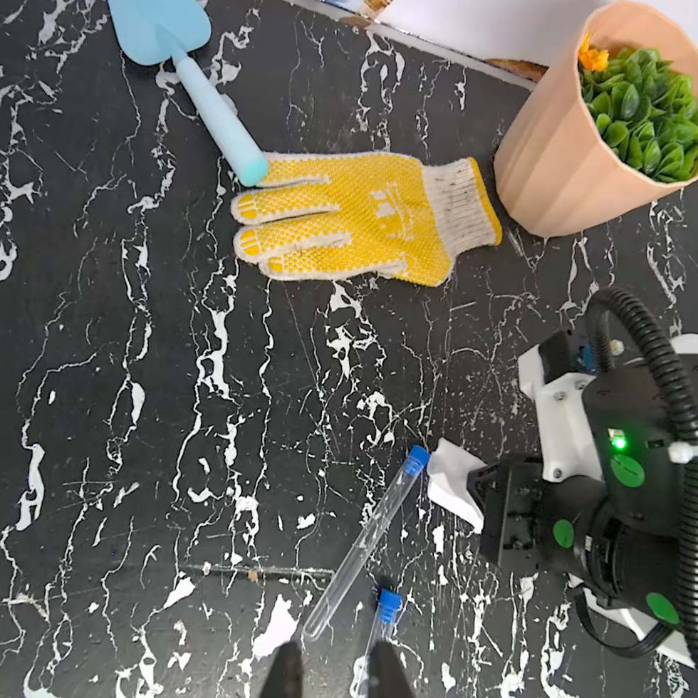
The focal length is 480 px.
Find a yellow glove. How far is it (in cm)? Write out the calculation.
Location: (349, 214)
Opposite edges: (232, 211), (499, 223)
Size in the image = sqrt((499 - 232)^2 + (223 - 211)^2) = 267 px
Actual size ≈ 23.4 cm
Depth = focal length * actual size / size in the image = 480 * 23.4 / 267 = 42.1 cm
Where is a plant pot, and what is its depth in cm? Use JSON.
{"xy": [563, 181], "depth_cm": 37.2}
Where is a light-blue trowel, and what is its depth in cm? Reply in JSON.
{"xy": [159, 18], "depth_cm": 36.3}
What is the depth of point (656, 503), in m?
0.19
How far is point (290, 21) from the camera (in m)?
0.41
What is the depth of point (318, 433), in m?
0.37
